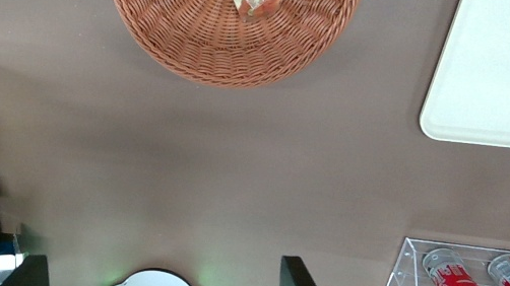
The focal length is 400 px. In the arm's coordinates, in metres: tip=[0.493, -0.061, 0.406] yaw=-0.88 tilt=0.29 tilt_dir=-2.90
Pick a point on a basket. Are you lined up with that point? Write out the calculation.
Basket: pixel (175, 4)
Going straight down, the gripper lands at: (223, 54)
Offset right in the picture ~ -0.063 m
Offset up in the picture ~ 0.061 m
Picture right, in the arm's axes = (cos(yaw), sin(yaw)) = (cos(-0.88), sin(-0.88)) = (0.637, -0.771)
Picture up, in the arm's axes = (-sin(yaw), cos(yaw)) = (0.771, 0.637)
Move = offset right * picture right + offset up * picture up = -0.063 * (0.637, -0.771) + 0.061 * (0.771, 0.637) = (0.007, 0.087) m
Goal = tip + move = (0.493, -0.061) + (0.007, 0.087) = (0.500, 0.026) m
Length of the move = sqrt(0.007**2 + 0.087**2) = 0.087 m
Lined up (within 0.02 m)? 0.087 >= 0.02, so no
